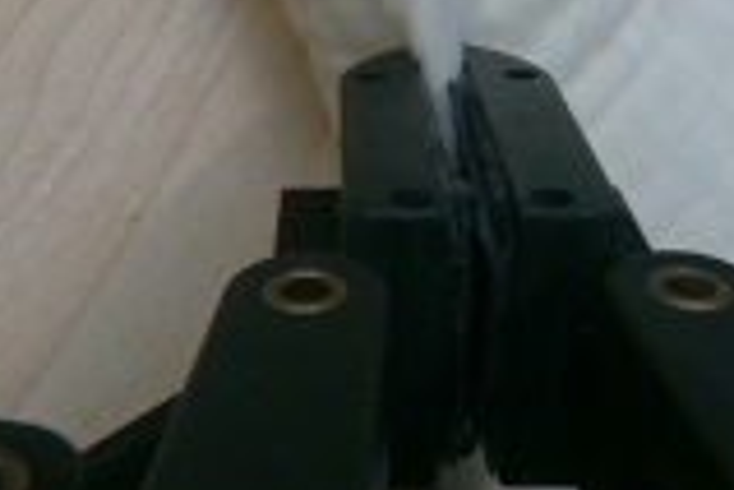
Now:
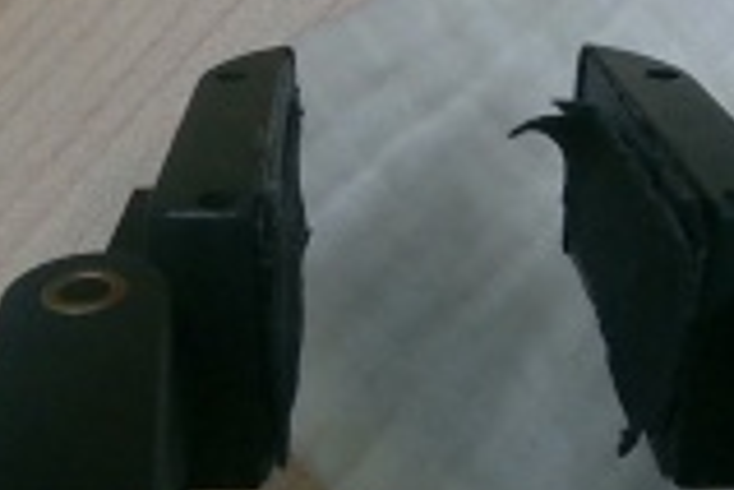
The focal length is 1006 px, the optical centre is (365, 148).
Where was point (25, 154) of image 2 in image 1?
out of view
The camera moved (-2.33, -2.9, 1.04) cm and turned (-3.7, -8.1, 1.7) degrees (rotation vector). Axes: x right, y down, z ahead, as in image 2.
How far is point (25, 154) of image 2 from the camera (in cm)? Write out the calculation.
Match in image 1: out of view, so can't triangulate
Estimated depth ≈ 12.9 cm
